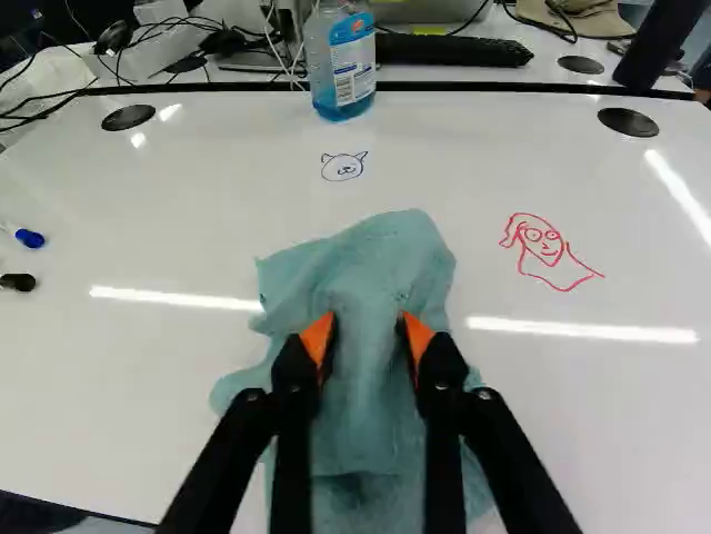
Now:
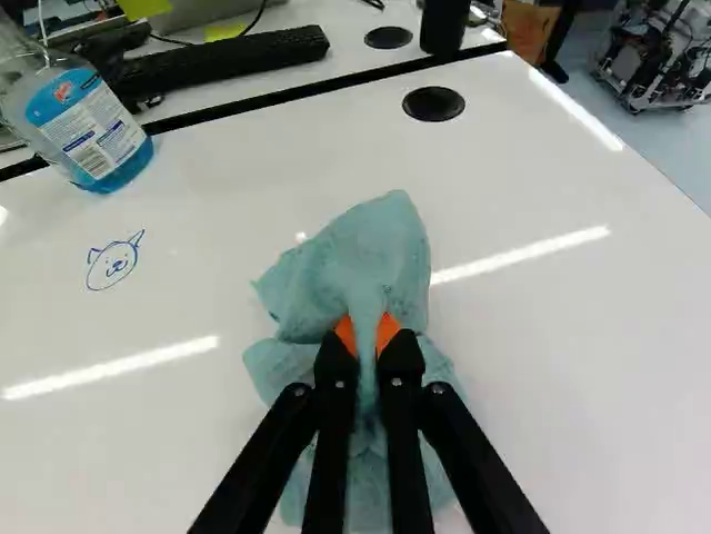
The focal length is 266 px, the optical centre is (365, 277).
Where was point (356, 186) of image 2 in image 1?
[556, 164]
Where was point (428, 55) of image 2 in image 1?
[621, 85]
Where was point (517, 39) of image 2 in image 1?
hidden
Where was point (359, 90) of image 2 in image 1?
[554, 97]
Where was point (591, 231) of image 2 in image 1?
out of view
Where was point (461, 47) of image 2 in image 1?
[653, 87]
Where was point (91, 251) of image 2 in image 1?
[324, 155]
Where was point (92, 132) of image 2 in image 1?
[355, 66]
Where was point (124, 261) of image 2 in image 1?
[352, 168]
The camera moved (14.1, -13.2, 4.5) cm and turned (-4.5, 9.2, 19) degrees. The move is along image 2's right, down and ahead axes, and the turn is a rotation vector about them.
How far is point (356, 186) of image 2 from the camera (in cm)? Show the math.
In image 1: (556, 164)
Lens distortion: small
With the camera's turn undone = (556, 164) rotated by (4.5, -9.2, -19) degrees = (458, 102)
Disparity in x = 458 − 356 = 102 px
Pixels from centre = 458 − 365 = 93 px
Depth = (focal length × move right − pixels from centre × move ahead) / disparity = (266 × 14.1 − 93 × 4.5) / 102 = (3750.6 − 418.5) / 102 = 3332.1 / 102 = 32.7 cm
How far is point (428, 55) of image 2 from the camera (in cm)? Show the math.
In image 1: (621, 85)
Lens distortion: too large to triangulate
Depth by eye ≈ 44.3 cm
